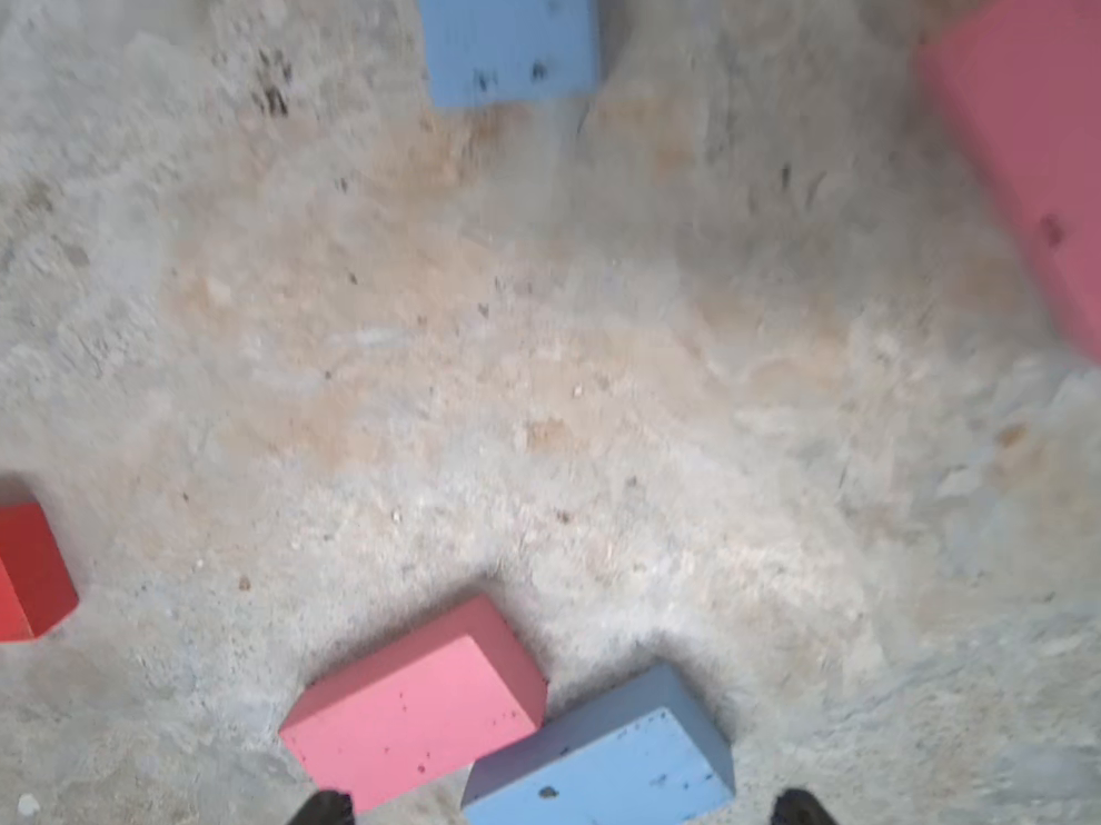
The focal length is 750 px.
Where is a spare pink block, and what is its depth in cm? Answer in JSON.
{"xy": [416, 703], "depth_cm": 17.6}
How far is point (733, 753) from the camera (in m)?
0.184
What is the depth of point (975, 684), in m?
0.167
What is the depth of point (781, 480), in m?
0.160
